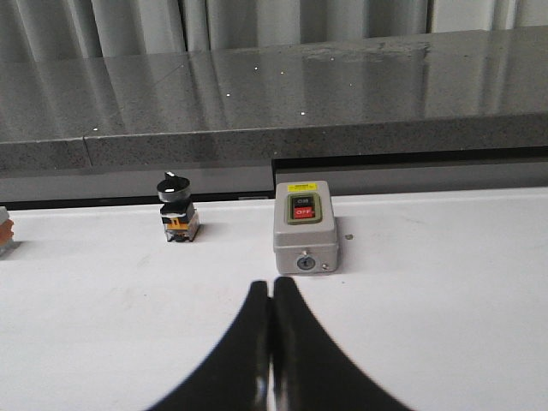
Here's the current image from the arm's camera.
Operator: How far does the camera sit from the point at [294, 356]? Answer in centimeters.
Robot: The point at [294, 356] sits 7.5 centimeters from the camera.
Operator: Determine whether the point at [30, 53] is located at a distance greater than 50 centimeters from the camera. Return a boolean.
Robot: True
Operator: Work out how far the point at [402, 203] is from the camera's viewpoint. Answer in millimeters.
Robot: Measured from the camera, the point at [402, 203] is 490 millimeters away.
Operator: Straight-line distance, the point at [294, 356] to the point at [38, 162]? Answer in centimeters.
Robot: The distance from the point at [294, 356] to the point at [38, 162] is 53.3 centimeters.
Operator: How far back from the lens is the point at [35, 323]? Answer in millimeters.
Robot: The point at [35, 323] appears at a camera distance of 368 millimeters.
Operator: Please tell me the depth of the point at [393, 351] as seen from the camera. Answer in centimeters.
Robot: The point at [393, 351] appears at a camera distance of 30.8 centimeters.
